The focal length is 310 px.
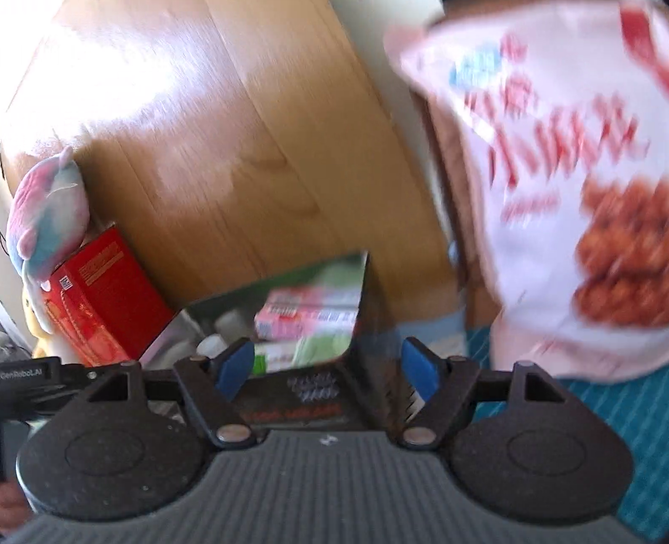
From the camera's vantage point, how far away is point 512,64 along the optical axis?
114mm

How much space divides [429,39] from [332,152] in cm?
11.0

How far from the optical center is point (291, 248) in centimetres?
29.8

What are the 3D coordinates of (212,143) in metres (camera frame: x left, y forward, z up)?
(0.103, 0.238, 0.109)

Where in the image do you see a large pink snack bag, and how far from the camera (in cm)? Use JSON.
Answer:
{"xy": [557, 200], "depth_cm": 11.9}

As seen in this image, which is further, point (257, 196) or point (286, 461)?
point (257, 196)

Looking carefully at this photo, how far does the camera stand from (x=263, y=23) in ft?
0.542

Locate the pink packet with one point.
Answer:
[306,321]

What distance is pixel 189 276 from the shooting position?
0.352 metres

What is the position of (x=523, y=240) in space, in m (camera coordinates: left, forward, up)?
(-0.098, 0.141, 0.016)

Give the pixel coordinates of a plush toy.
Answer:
(47,209)

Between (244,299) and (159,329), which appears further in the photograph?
(159,329)

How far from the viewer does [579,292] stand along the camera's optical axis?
12.1 cm

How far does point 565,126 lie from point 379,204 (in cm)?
16.2

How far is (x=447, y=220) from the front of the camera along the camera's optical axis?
0.246 metres

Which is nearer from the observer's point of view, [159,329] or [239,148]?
[239,148]

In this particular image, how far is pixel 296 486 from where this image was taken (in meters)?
0.043

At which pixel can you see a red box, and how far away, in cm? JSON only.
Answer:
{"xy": [102, 302], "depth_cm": 29.9}

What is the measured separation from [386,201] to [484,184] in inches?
3.96

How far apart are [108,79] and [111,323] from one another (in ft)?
0.925

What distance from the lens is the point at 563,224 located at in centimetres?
11.9
